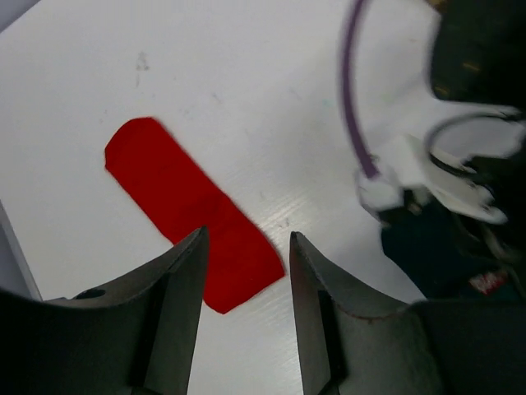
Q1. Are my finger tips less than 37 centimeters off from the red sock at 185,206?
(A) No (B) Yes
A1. (B)

